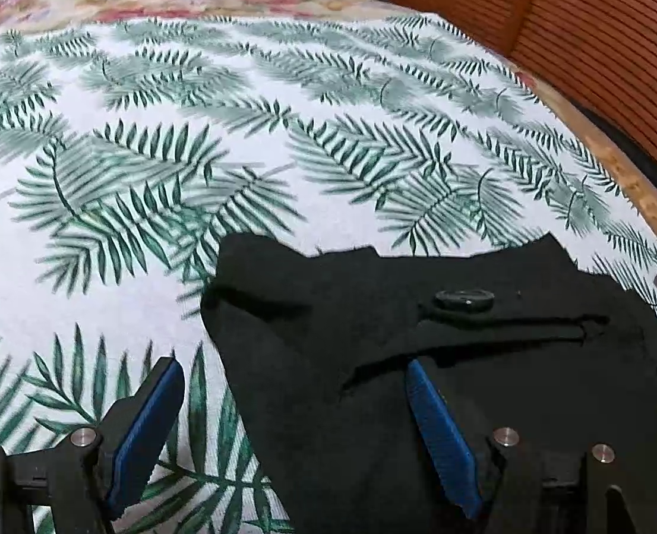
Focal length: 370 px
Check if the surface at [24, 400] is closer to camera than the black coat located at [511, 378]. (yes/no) yes
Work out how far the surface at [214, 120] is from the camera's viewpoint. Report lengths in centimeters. 27.1 cm
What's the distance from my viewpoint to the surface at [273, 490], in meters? 0.113 m
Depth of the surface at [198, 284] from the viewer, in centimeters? 16.5 cm
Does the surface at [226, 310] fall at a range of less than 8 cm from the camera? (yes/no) no
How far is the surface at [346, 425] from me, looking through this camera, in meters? 0.125 m
